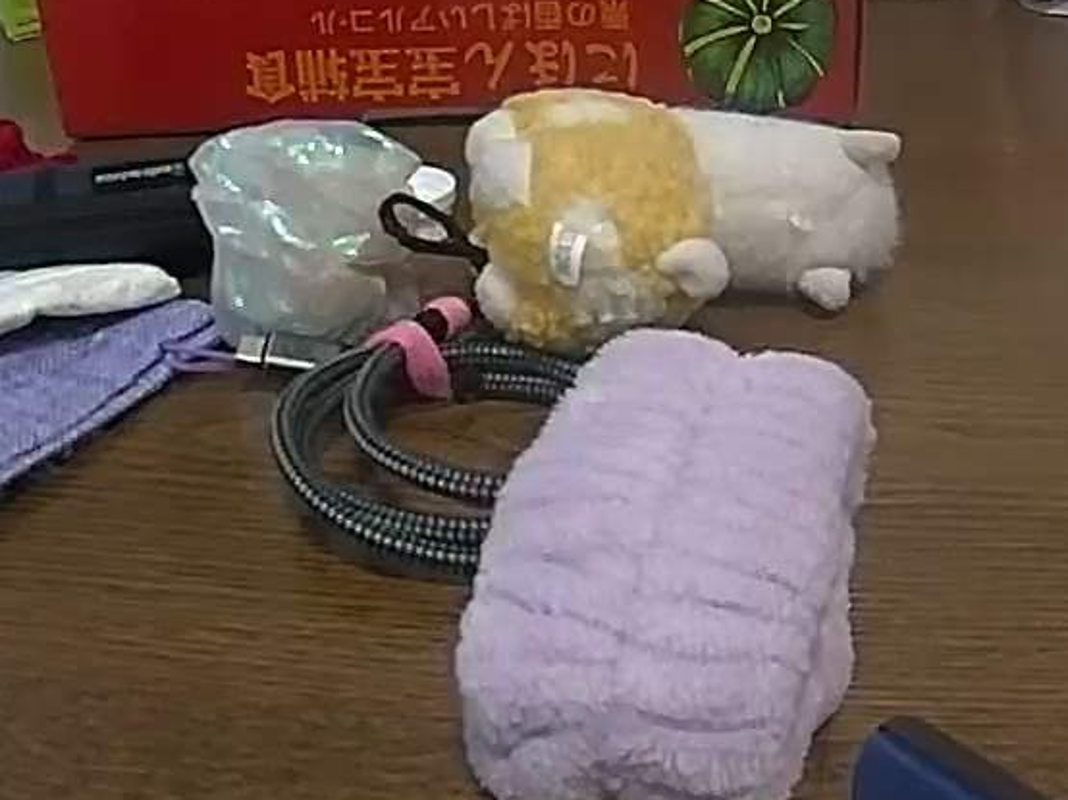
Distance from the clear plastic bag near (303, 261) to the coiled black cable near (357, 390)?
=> Approximately 0.052 m
